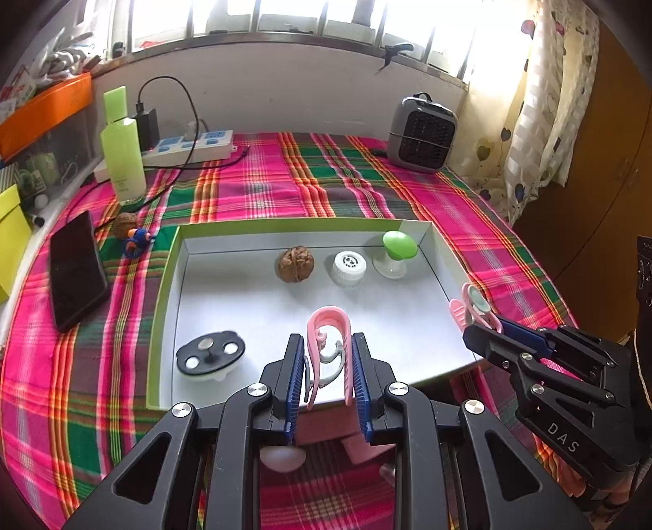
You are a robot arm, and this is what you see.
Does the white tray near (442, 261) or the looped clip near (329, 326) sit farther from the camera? white tray
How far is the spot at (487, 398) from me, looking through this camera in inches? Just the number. 6.3
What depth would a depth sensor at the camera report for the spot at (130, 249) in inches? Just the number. 7.6
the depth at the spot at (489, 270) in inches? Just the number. 10.4
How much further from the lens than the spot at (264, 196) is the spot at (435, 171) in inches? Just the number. 5.2
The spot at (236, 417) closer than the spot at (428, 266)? Yes
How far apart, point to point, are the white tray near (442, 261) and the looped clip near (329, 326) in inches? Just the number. 6.2
